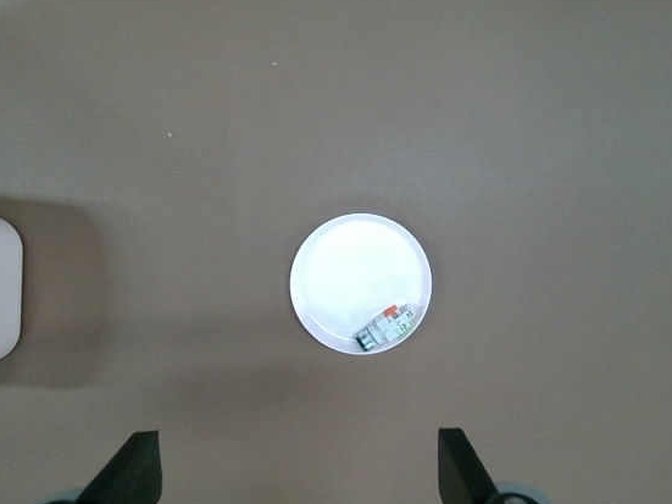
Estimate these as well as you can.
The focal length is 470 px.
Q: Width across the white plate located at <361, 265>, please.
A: About 184 millimeters
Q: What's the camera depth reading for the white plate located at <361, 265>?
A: About 628 millimeters
